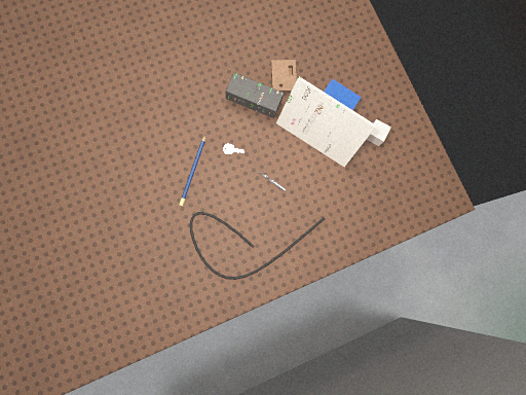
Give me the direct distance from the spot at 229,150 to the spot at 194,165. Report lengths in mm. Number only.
75
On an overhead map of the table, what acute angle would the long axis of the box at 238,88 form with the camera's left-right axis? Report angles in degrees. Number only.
22
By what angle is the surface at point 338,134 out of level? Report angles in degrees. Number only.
67
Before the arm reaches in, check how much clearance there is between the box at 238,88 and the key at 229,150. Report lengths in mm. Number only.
84
